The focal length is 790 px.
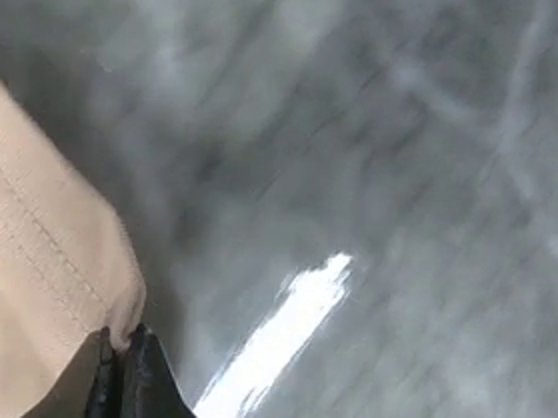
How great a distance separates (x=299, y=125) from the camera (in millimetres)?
159

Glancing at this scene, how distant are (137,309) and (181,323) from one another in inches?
0.41

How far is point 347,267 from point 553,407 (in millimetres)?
55

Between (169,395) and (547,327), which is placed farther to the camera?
(547,327)

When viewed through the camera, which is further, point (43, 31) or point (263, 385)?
point (263, 385)

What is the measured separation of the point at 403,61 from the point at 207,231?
2.04 inches

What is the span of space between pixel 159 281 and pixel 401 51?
0.228 feet

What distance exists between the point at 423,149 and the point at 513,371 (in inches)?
2.12

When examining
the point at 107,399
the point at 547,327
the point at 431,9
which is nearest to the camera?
the point at 107,399

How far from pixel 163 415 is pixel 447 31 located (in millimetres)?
90

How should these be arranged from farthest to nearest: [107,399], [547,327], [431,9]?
1. [547,327]
2. [431,9]
3. [107,399]

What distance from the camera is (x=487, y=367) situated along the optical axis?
0.18 m

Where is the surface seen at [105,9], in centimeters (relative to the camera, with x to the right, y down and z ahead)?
(-3.4, -3.9, 15.2)

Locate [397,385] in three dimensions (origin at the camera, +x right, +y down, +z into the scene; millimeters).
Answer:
(26, 39, 179)

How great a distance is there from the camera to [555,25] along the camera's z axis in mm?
150

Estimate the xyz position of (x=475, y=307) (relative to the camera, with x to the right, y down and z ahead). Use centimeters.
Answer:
(4.0, 2.1, 17.1)

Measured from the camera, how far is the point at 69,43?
15.5cm

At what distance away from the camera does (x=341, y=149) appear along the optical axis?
0.525ft

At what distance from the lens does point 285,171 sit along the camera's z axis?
0.16 meters

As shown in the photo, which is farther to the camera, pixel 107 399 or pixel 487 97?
pixel 487 97

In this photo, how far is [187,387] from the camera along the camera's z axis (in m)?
0.18

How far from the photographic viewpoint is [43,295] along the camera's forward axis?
173mm

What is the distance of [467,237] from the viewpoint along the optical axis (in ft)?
0.54
